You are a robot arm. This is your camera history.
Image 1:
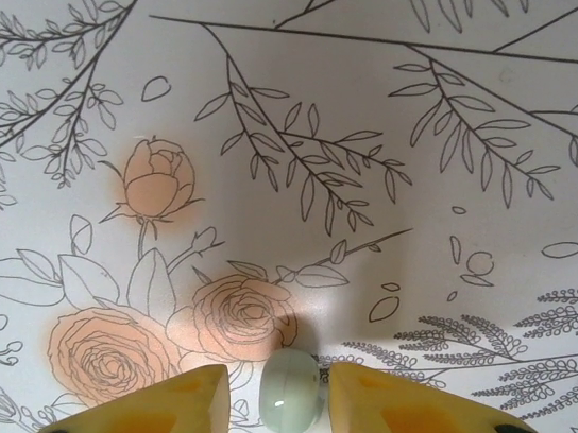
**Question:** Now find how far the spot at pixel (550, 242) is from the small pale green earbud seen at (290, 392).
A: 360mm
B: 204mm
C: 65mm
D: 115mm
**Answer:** C

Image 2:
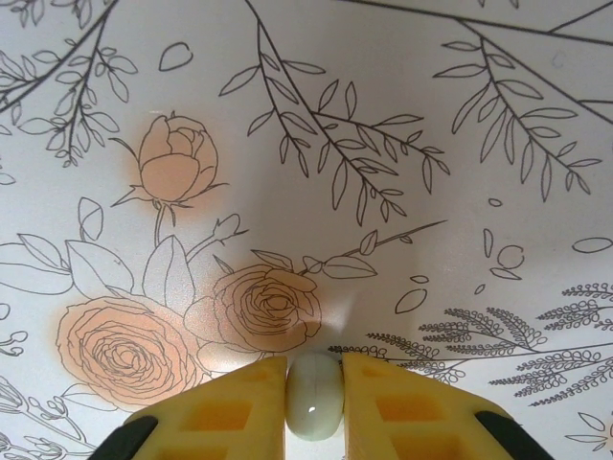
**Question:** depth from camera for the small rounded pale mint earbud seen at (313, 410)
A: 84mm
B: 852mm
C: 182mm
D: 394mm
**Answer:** A

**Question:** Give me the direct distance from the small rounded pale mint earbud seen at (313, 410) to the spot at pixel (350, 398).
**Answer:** 18mm

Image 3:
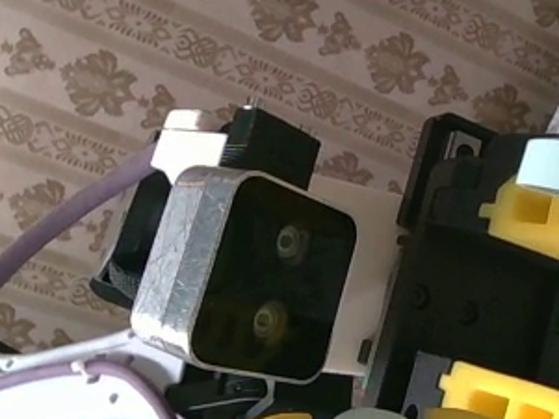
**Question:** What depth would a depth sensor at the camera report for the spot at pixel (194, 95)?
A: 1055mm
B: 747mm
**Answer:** B

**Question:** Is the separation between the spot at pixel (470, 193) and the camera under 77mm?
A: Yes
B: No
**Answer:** B

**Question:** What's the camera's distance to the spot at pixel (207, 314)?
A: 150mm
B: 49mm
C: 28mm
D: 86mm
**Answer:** A

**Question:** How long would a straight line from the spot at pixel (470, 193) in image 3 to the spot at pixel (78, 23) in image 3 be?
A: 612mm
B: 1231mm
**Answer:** A

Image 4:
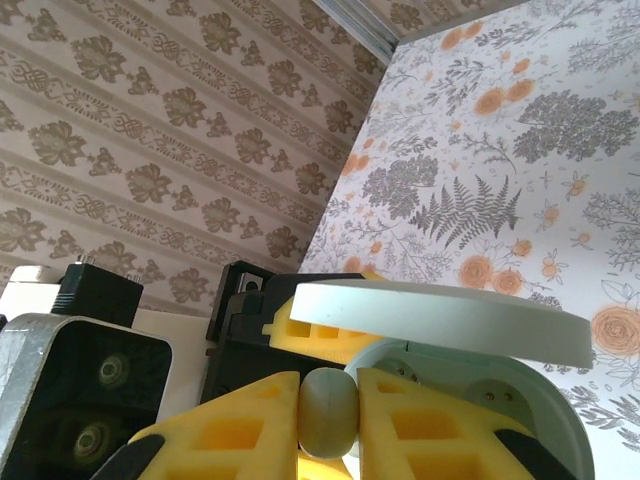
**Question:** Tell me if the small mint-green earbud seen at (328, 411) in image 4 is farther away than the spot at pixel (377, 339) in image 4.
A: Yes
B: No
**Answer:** B

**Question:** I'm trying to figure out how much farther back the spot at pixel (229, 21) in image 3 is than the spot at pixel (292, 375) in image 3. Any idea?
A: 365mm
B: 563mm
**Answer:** B

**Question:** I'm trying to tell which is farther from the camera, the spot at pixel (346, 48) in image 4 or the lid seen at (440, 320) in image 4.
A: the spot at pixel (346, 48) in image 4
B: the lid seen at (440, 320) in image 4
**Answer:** A

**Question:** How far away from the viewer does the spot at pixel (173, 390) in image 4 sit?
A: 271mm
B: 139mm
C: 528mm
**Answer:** B

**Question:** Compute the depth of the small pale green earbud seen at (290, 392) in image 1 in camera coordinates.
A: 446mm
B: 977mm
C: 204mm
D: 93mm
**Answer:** D

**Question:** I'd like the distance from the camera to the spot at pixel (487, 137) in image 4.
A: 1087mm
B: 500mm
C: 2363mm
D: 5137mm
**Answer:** B

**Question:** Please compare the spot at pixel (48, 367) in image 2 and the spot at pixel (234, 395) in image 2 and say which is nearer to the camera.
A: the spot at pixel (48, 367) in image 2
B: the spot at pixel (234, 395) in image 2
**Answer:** B

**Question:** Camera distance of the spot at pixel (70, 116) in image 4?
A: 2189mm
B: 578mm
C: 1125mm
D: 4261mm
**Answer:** B

